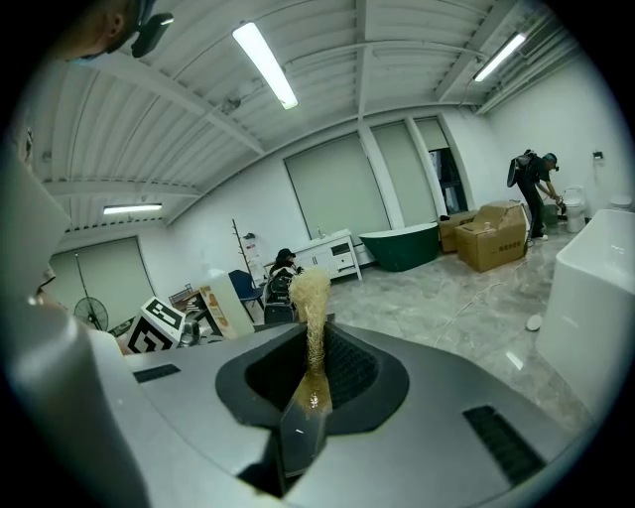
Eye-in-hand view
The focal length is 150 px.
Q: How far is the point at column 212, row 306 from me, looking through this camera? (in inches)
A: 14.4 inches
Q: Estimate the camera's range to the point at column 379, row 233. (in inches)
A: 95.1 inches
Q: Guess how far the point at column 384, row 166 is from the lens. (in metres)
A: 2.454 metres
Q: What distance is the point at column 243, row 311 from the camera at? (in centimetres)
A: 40.8 centimetres
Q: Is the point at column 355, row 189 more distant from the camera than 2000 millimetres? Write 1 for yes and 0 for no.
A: 1
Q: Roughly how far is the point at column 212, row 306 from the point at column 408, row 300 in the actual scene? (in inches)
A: 67.8 inches
